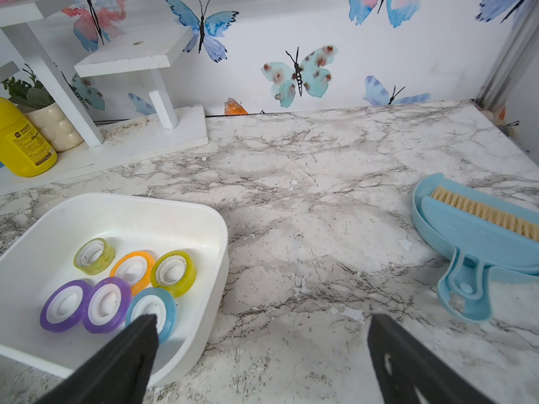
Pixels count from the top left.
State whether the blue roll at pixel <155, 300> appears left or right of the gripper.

Left.

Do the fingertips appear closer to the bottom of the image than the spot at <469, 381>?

No.

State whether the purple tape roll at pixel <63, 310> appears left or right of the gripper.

Left.

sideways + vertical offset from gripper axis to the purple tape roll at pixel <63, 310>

23.0 cm left, 13.9 cm down.

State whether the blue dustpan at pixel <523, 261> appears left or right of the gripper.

Right.

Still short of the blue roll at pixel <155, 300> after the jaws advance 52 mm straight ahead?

Yes.

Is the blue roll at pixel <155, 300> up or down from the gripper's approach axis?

Down.

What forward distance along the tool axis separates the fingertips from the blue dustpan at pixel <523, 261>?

Roughly 11.3 cm.

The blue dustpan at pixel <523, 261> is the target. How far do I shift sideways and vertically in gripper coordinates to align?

26.0 cm right, 6.1 cm down.

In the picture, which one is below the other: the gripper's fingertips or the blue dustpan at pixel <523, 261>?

The gripper's fingertips.

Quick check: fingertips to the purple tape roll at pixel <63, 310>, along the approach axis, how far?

Roughly 12.0 cm.

